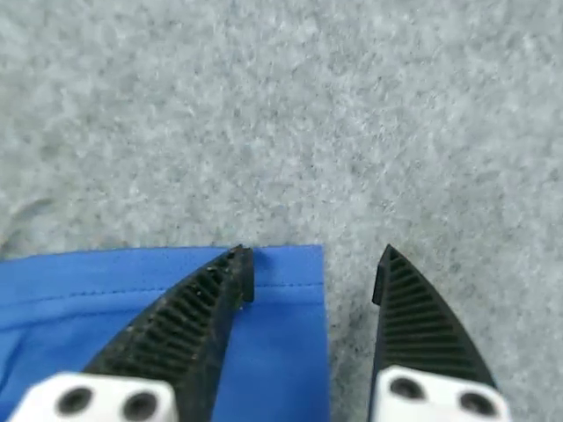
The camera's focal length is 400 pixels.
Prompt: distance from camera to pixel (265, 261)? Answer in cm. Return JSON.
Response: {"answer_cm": 13.2}

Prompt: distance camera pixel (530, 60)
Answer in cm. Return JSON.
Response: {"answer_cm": 15.2}

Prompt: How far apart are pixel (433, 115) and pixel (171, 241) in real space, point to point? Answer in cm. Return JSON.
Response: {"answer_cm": 10.1}

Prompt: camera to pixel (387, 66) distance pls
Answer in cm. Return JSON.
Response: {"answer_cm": 14.0}

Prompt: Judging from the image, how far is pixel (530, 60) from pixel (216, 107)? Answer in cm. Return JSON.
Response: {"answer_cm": 12.1}

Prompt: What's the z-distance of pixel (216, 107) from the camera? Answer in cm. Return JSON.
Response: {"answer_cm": 12.8}

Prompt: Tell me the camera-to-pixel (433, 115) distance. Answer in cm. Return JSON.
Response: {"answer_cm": 14.4}

